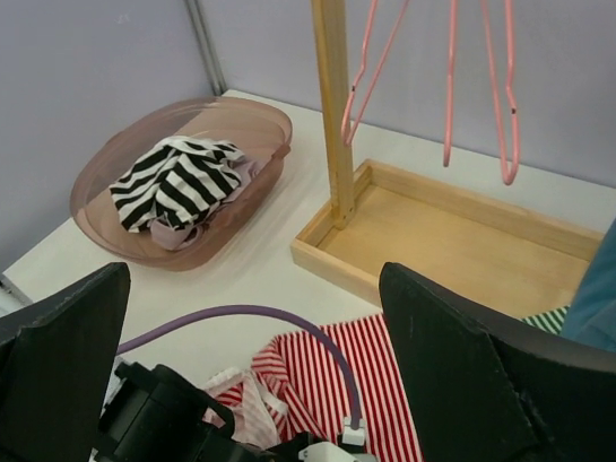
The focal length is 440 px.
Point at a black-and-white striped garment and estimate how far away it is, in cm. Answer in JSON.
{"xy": [182, 179], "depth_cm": 77.5}
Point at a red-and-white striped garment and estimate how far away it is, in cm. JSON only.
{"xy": [297, 371], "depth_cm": 59.9}
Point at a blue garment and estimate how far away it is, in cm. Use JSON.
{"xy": [589, 325], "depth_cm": 42.7}
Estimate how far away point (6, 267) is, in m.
0.923
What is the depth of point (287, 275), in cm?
72.9
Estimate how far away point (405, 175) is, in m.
0.768
